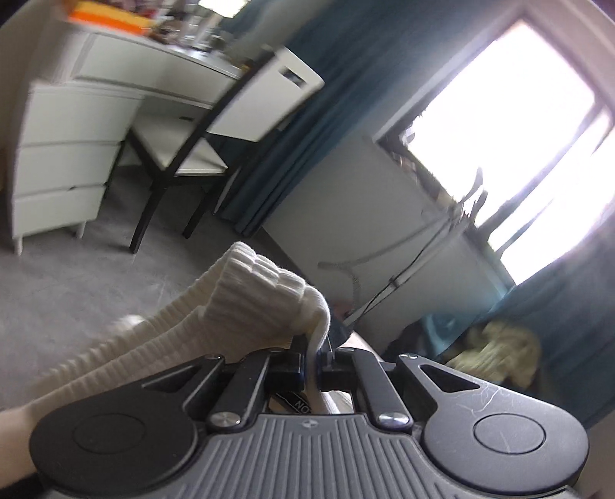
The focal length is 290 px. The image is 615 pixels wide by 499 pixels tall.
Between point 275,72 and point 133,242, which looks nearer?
point 275,72

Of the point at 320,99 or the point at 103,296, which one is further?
the point at 320,99

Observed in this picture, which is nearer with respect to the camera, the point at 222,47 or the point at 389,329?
the point at 222,47

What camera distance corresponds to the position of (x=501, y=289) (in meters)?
1.305

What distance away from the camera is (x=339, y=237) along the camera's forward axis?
1.596 meters

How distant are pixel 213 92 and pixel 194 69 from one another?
5.98 inches

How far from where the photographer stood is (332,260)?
1646 mm

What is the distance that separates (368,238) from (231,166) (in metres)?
0.796

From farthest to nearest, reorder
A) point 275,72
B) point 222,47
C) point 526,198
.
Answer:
point 526,198, point 222,47, point 275,72

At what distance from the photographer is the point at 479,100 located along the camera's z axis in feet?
4.089

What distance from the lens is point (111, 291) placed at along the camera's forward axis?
892 mm

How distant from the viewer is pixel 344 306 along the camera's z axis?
1651 mm

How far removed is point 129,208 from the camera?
1203 millimetres

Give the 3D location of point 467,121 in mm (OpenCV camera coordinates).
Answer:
(907, -829, 1316)

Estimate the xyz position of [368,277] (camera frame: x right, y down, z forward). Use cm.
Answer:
(32.0, 6.6, 155.7)

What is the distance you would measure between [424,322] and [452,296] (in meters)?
0.271

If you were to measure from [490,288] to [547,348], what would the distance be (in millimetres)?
535

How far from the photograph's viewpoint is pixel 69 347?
0.640 meters

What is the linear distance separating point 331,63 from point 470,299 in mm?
1526

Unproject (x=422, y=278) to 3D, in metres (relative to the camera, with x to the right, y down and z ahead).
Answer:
(0.595, 0.068, 1.439)

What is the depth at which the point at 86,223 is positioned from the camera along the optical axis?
3.153ft

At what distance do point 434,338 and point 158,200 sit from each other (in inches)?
52.03

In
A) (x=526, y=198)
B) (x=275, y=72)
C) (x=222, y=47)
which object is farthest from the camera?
(x=526, y=198)
